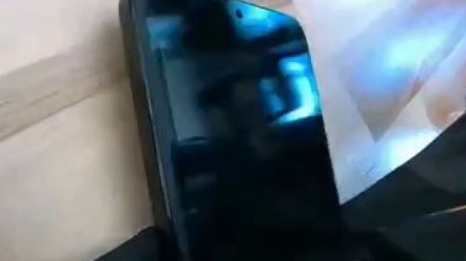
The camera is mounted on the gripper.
**Question:** up or down in the picture so the gripper points at the black smartphone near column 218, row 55
**Answer:** up

**Question:** Is the black smartphone located at the right of the gripper, in this picture?
**Answer:** no

